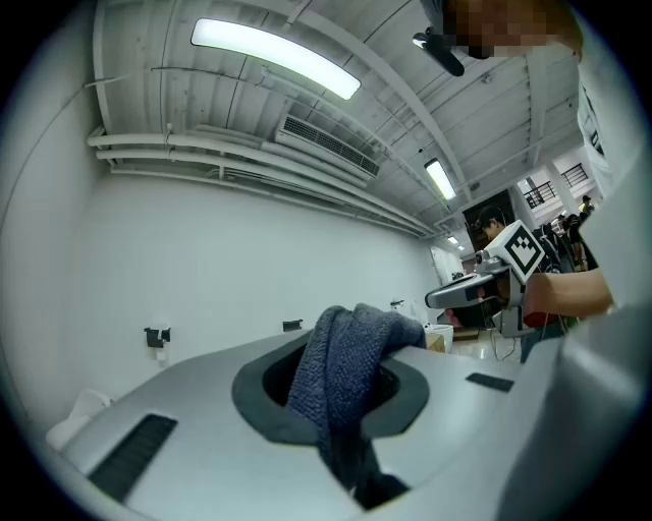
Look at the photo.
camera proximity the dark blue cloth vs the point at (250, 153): The dark blue cloth
